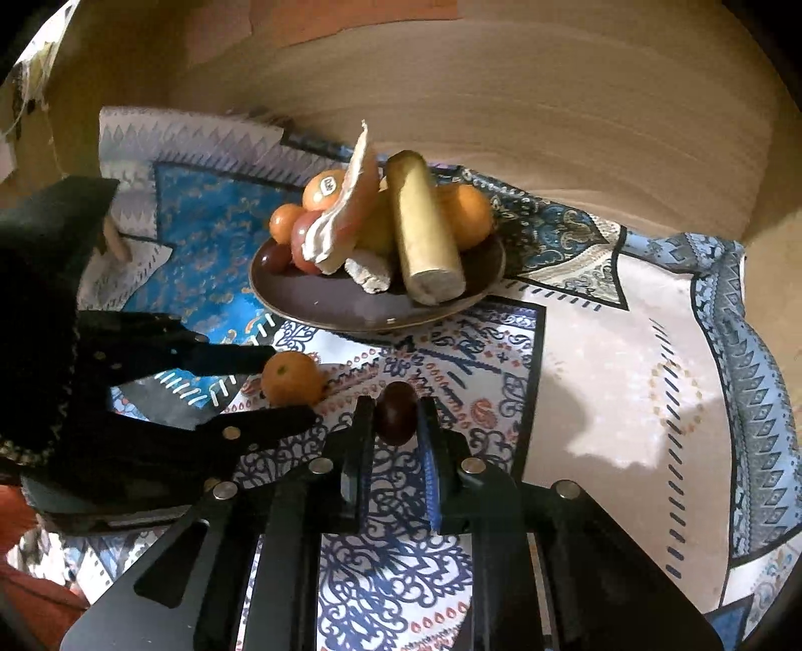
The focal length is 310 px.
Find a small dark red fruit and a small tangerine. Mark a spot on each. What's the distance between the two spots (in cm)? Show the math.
Small dark red fruit: pixel (395, 412), depth ≈ 11.6 cm
Small tangerine: pixel (290, 383), depth ≈ 15.1 cm
Gap in the image plane ≈ 5.3 cm
Depth gap = 15.1 − 11.6 = 3.5 cm
Straight-line distance = √(gap in the image plane² + depth gap²) = √(5.3² + 3.5²) = 6.4 cm
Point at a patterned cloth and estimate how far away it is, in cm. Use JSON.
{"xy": [626, 376], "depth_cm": 15.2}
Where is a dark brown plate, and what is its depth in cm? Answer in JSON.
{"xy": [326, 305], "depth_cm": 19.9}
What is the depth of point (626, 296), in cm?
20.3
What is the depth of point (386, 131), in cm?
27.0
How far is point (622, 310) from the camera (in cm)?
19.1
